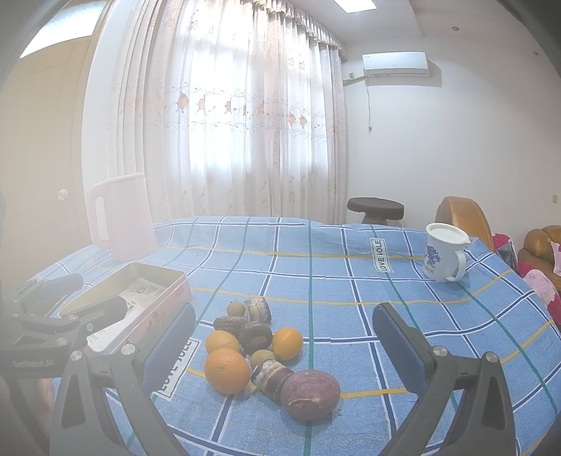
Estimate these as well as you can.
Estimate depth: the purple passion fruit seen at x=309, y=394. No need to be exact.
The camera sees the purple passion fruit seen at x=309, y=394 at a depth of 0.13 metres.
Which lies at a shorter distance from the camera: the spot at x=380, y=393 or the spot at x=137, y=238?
Between the spot at x=380, y=393 and the spot at x=137, y=238, the lens is nearest to the spot at x=380, y=393.
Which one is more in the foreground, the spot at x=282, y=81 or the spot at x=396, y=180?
In the depth comparison of the spot at x=282, y=81 and the spot at x=396, y=180, the closer one is the spot at x=282, y=81.
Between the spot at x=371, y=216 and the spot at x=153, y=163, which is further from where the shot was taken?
Of the spot at x=153, y=163 and the spot at x=371, y=216, the one with the larger depth is the spot at x=371, y=216.
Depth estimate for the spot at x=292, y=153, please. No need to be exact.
The z-distance from the camera to the spot at x=292, y=153 is 1.73 metres.
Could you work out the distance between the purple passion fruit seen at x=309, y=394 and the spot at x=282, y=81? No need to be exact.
A straight line from the purple passion fruit seen at x=309, y=394 to the spot at x=282, y=81 would be 1.90 metres long.
